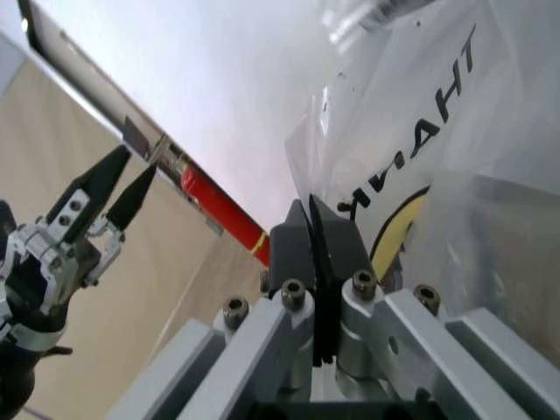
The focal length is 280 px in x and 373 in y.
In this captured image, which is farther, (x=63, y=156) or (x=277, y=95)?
(x=63, y=156)

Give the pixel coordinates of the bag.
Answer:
[437,166]

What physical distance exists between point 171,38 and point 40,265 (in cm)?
55.3

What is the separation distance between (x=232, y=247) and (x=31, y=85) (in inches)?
56.32

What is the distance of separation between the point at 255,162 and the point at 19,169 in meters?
1.753

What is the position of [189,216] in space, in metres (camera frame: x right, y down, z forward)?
(-0.648, 0.025, 2.106)

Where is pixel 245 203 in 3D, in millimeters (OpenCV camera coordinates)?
(-109, -22, 987)

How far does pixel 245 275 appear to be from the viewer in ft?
4.298

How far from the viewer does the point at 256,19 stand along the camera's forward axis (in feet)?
1.672

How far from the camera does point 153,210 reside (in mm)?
2021

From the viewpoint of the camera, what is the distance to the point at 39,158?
1731 millimetres

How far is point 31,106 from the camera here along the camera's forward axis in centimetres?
170.9

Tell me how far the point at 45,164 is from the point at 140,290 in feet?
2.701

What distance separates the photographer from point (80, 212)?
8.18 inches

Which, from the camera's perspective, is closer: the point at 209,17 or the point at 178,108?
the point at 209,17

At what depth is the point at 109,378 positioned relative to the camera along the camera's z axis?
190.1cm

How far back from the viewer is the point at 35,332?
22.3cm

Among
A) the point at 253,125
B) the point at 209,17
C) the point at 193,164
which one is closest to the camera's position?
the point at 209,17
